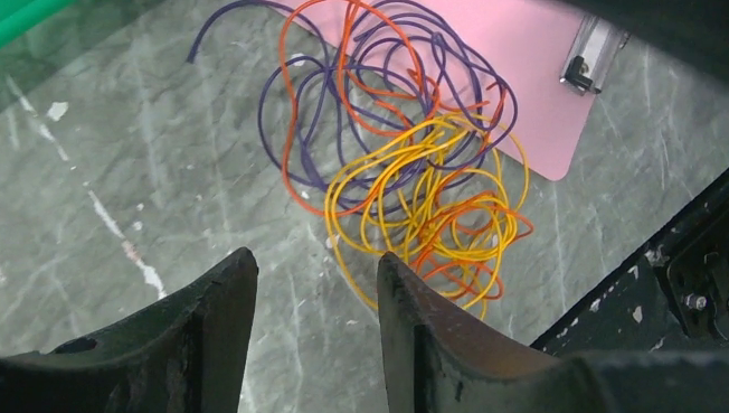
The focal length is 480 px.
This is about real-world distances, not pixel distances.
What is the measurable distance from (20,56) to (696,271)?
0.434m

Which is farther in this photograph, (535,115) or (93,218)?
(535,115)

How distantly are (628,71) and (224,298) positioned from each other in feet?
1.071

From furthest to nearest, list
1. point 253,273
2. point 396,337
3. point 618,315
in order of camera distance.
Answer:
point 618,315 > point 253,273 > point 396,337

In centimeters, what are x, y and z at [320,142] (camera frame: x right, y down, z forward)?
(-2.3, -3.3, 24.9)

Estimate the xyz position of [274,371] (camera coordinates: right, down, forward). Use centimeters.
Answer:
(-4.7, 8.5, 24.9)

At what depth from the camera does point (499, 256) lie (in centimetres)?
29.5

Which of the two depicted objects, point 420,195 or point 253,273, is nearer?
point 253,273

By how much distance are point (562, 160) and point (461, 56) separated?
0.097 meters

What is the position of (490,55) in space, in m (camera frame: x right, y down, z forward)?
(0.073, -0.088, 0.285)

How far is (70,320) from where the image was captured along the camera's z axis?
209mm

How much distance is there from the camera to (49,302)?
8.06 inches

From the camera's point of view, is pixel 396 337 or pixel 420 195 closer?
pixel 396 337

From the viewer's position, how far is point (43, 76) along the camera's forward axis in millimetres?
197

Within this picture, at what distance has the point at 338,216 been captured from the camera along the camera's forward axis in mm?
256

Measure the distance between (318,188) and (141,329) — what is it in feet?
0.564

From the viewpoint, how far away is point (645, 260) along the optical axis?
35.3cm

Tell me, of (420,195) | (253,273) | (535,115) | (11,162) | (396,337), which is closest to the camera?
(396,337)

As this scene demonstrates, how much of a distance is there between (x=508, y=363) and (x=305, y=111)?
0.643 ft

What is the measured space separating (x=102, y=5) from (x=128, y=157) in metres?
0.067

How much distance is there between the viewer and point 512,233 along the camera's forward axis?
28.5cm

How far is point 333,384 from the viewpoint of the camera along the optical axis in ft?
0.864

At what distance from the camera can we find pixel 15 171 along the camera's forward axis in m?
0.195
